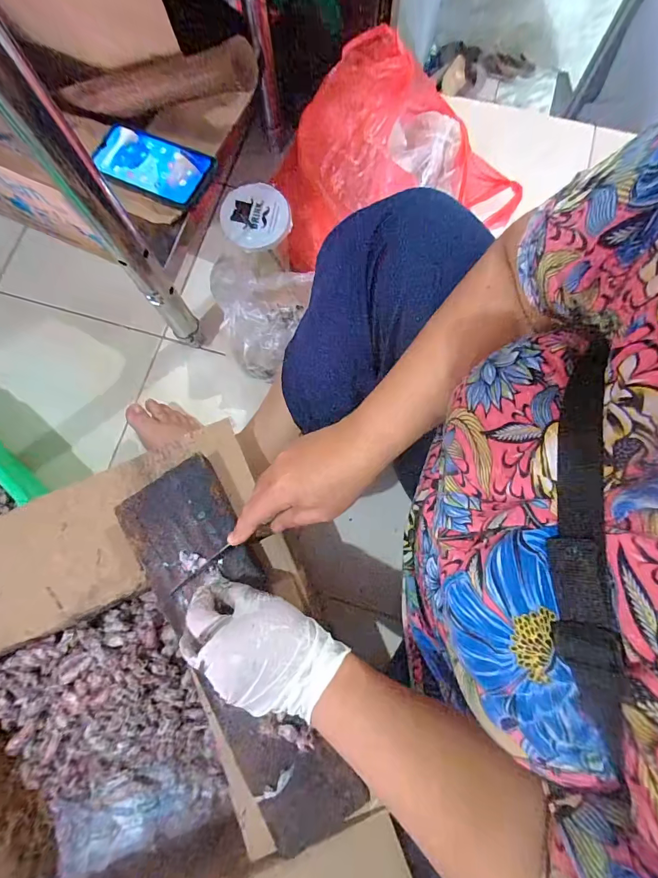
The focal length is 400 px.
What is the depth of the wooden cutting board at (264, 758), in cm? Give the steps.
Edges: (160, 475), (327, 838)
Actual span ≈ 37.1 cm
Apparent span = sqrt((327 - 160)^2 + (838 - 475)^2) = 400 px
Distance from the camera = focal length * actual span / apparent span = 400 * 37.1 / 400 = 37.1 cm
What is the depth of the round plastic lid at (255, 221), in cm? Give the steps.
Edges: (219, 217), (292, 218)
Actual span ≈ 9.3 cm
Apparent span = sqrt((292 - 219)^2 + (218 - 217)^2) = 73 px
Distance from the camera = focal length * actual span / apparent span = 400 * 9.3 / 73 = 51.0 cm
